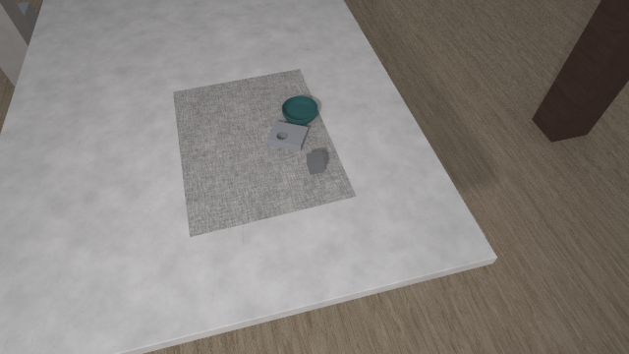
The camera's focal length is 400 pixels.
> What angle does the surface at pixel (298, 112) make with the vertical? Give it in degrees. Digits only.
90
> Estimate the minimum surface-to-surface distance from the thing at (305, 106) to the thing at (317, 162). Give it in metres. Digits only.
0.11
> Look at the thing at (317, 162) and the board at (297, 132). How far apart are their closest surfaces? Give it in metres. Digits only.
0.04
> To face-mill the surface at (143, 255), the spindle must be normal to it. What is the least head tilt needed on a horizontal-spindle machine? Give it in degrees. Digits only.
90
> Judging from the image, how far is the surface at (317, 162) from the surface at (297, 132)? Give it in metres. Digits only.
0.12
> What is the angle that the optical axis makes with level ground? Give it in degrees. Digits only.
52
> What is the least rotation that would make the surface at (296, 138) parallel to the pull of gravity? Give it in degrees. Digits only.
90
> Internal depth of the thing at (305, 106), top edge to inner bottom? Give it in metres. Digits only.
0.02
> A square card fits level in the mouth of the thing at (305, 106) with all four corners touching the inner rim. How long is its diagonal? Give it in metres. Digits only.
0.08
